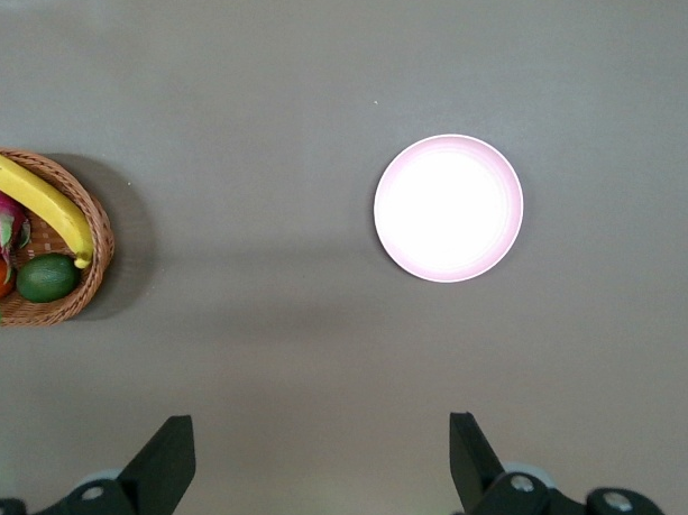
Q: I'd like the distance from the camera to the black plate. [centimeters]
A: Not in view.
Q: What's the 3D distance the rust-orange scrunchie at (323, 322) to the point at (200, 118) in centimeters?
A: Not found.
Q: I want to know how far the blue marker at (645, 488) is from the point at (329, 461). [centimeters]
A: Not in the image.
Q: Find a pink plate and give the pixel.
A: (448, 209)
